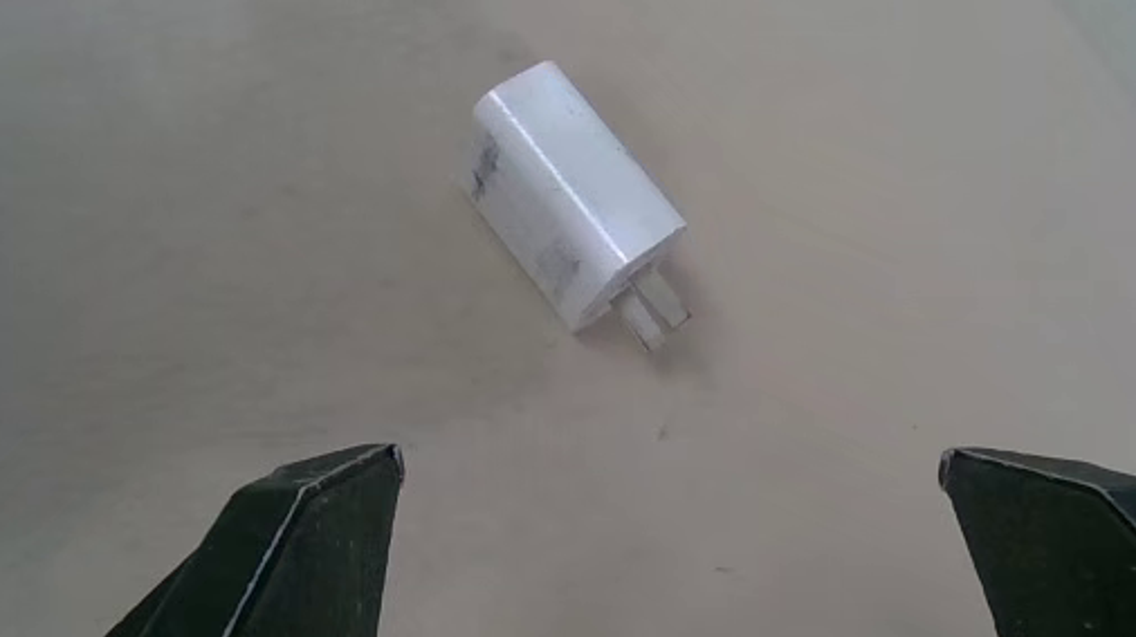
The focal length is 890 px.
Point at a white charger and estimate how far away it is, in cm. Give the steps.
Pixel: (557, 187)
Endpoints: (487, 95), (671, 331)
Span in pixels = √((671 − 487)² + (331 − 95)²) = 299 px
True span ≈ 6.6 cm
Distance from the camera = focal length × true span ÷ span in pixels = 890 × 6.6 ÷ 299 = 19.6 cm
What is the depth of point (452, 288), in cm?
20.0
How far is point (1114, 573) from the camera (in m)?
0.071
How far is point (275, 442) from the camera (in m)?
0.177
